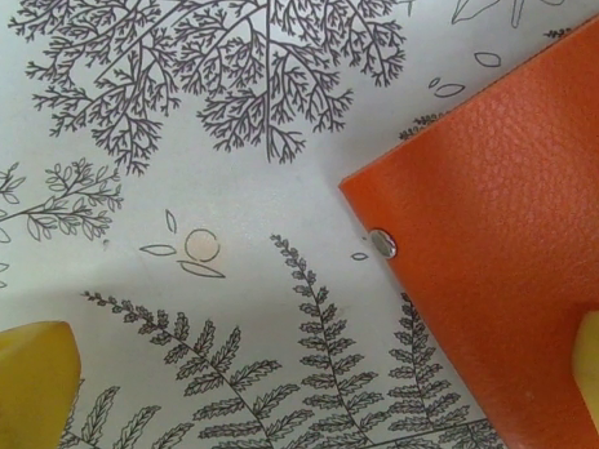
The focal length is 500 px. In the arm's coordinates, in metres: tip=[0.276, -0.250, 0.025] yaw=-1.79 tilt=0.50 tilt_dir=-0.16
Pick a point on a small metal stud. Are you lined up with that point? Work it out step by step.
Small metal stud: at (380, 238)
Going straight down, the gripper lands at: (328, 323)
Error right in the picture: about 0.010 m
Error up in the picture: about 0.019 m
Picture right, in the arm's axes = (cos(yaw), sin(yaw)) = (cos(-1.79), sin(-1.79)) = (-0.217, -0.976)
Picture up, in the arm's axes = (-sin(yaw), cos(yaw)) = (0.976, -0.217)
Move = error right * picture right + error up * picture up = 0.010 * (-0.217, -0.976) + 0.019 * (0.976, -0.217) = (0.016, -0.014) m
Goal = tip + move = (0.276, -0.250) + (0.016, -0.014) = (0.292, -0.264) m
Distance to move = sqrt(0.016^2 + (-0.014)^2) = 0.021 m
Lined up (within 0.02 m)? 0.021 >= 0.02, so no
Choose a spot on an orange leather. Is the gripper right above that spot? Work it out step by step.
Orange leather: at (563, 196)
Going straight down, the gripper lands at: (328, 323)
Error right in the picture: about 0.043 m
Error up in the picture: about 0.026 m
Picture right, in the arm's axes = (cos(yaw), sin(yaw)) = (cos(-1.79), sin(-1.79)) = (-0.217, -0.976)
Picture up, in the arm's axes = (-sin(yaw), cos(yaw)) = (0.976, -0.217)
Move = error right * picture right + error up * picture up = 0.043 * (-0.217, -0.976) + 0.026 * (0.976, -0.217) = (0.016, -0.048) m
Goal = tip + move = (0.276, -0.250) + (0.016, -0.048) = (0.292, -0.298) m
Distance to move = sqrt(0.016^2 + (-0.048)^2) = 0.051 m
Lined up (within 0.02 m)? 0.051 >= 0.02, so no
